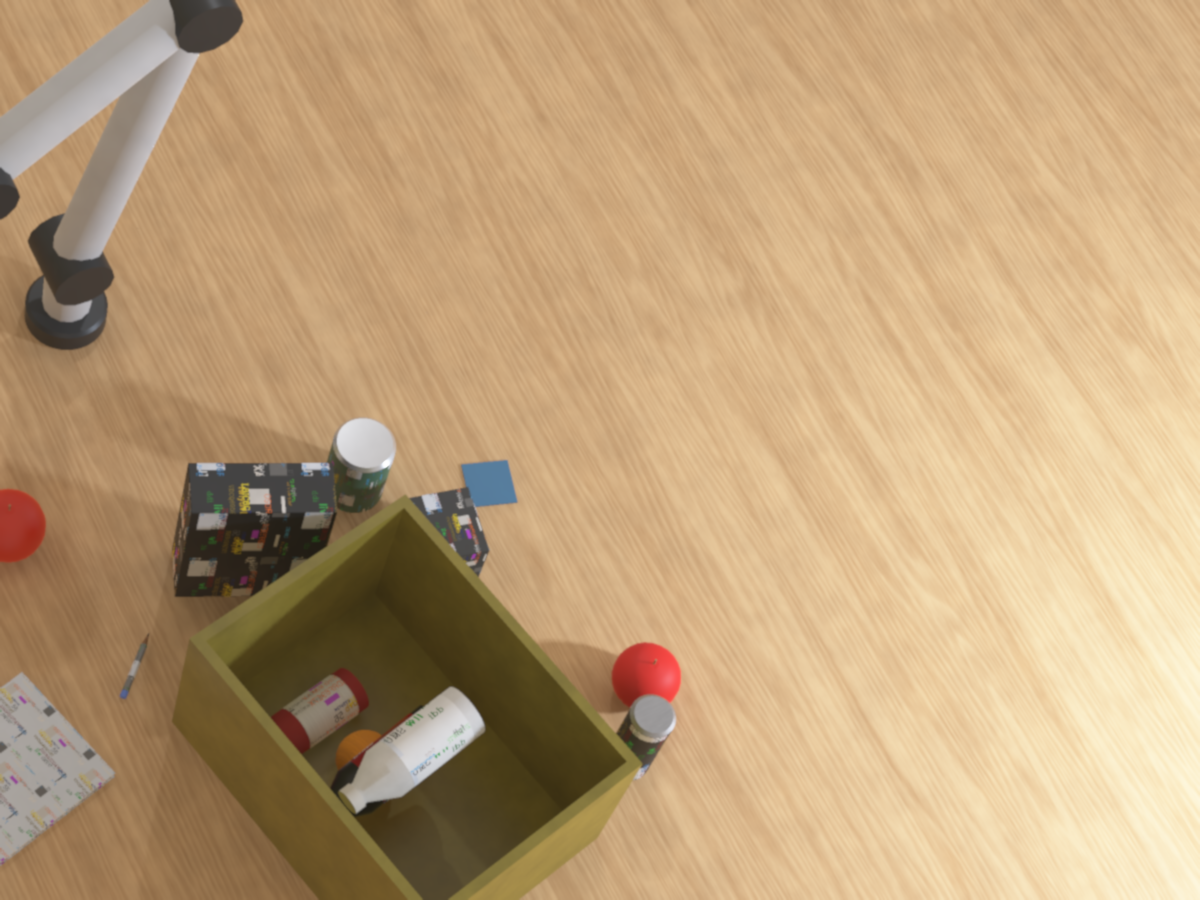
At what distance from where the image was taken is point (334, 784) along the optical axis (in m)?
2.901

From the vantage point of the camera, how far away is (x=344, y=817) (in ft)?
9.024

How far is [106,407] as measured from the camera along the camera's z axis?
3172 mm

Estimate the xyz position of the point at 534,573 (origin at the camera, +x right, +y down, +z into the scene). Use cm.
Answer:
(-7.8, 14.8, 319.1)

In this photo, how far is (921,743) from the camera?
3196 mm

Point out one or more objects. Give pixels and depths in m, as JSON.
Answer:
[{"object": "tile", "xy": [489, 483], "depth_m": 3.236}, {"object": "bottle", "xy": [414, 750], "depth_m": 2.843}]

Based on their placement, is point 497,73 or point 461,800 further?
point 497,73

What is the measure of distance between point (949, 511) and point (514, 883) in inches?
32.49

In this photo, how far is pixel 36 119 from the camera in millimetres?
2733

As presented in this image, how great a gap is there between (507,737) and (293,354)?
0.563 m

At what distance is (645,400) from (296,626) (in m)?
0.587

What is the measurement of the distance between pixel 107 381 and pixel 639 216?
0.740 m

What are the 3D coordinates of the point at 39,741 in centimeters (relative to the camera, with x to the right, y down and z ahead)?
(-61.8, 32.1, 293.8)

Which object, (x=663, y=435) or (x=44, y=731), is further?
(x=663, y=435)

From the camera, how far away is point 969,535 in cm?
335.6

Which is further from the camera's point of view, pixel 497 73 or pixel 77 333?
pixel 497 73

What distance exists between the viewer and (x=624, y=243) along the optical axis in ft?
11.346

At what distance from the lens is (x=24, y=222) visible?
327.2 cm
